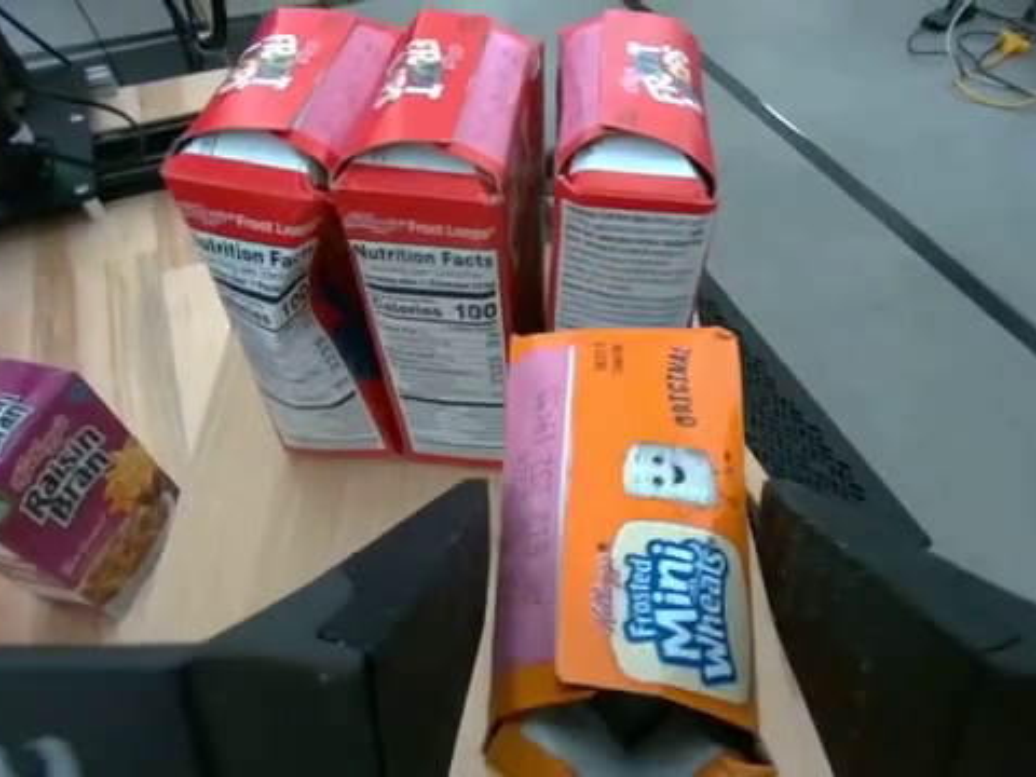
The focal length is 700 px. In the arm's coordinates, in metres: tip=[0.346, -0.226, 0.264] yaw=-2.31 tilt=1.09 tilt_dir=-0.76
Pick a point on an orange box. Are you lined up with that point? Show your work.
Orange box: at (618, 529)
Going straight down, the gripper lands at: (629, 509)
Gap right in the picture: about -0.003 m
Gap up in the picture: about -0.010 m
Picture right, in the arm's axes = (cos(yaw), sin(yaw)) = (cos(-2.31), sin(-2.31)) = (-0.674, -0.739)
Picture up, in the arm's axes = (-sin(yaw), cos(yaw)) = (0.739, -0.674)
Move = gap right * picture right + gap up * picture up = -0.003 * (-0.674, -0.739) + (-0.010) * (0.739, -0.674) = (-0.005, 0.009) m
New position = tip + move = (0.346, -0.226) + (-0.005, 0.009) = (0.341, -0.217) m
Length of the move = sqrt((-0.005)^2 + 0.009^2) = 0.010 m
Lined up (within 0.02 m)? 0.010 < 0.02, so yes
